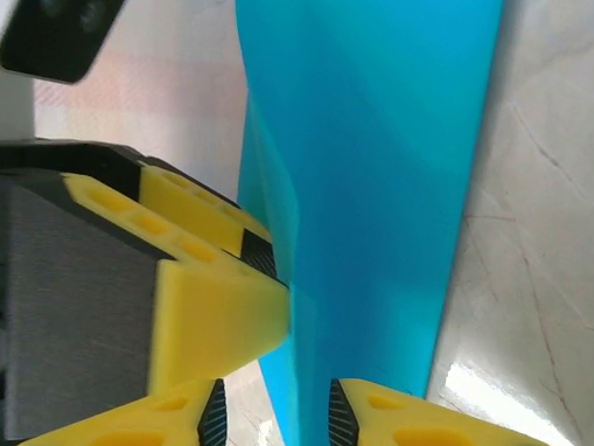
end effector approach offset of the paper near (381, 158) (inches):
1.8
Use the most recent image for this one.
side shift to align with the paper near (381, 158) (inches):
right by 1.1
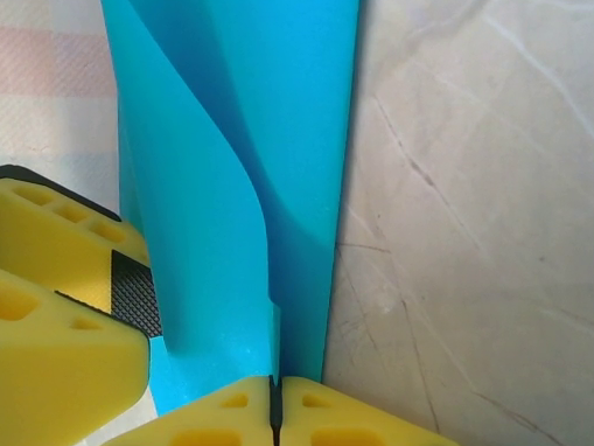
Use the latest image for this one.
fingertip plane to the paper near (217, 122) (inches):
1.0
